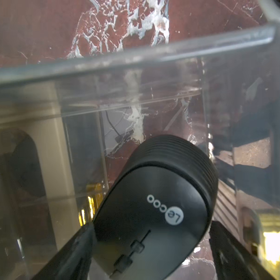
From the camera, how far is pixel (183,117), in mm? Digits only.

185

Of pixel (58,20) and pixel (158,228), which is a longer way from the camera?

pixel (58,20)

Can you estimate how far pixel (183,117) is from pixel (97,158), in mm? Digits only.

119

Taking 300 mm as the threshold, is pixel (97,158) beyond it from the camera?

Nope

What's the z-distance of pixel (153,10) from the camera, in mm? Digits only.

173

